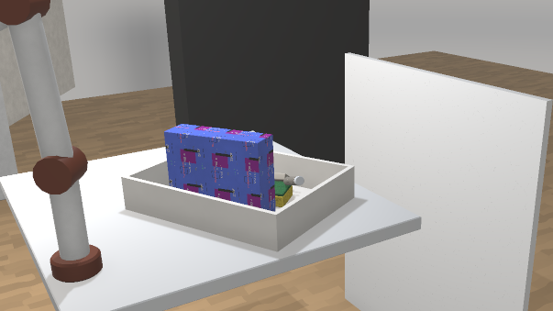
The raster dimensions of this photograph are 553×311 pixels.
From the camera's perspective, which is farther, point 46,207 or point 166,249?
point 46,207

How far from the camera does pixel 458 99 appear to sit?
1.607 metres

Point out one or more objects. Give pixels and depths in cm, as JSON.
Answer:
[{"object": "box", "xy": [222, 163], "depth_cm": 127.2}]

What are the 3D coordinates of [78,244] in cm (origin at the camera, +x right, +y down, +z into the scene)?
(-33.5, 15.1, 108.5)

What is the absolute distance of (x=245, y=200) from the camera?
127.3 centimetres

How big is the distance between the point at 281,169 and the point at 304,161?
0.072 m

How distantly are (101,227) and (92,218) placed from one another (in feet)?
0.187

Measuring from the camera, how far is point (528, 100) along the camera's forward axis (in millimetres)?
1408

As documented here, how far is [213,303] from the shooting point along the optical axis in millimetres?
2323

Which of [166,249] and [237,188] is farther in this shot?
[237,188]

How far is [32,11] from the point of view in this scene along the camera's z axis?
3.135ft

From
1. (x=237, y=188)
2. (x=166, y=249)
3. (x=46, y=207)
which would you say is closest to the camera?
(x=166, y=249)

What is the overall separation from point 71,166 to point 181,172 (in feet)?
1.066

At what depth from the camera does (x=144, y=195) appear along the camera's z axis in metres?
1.330

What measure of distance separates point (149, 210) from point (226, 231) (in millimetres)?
206

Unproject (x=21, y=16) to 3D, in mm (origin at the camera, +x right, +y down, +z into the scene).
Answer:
(-371, -203, 950)

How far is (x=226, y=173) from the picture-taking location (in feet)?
4.183

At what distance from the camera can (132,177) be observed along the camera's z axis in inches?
53.13
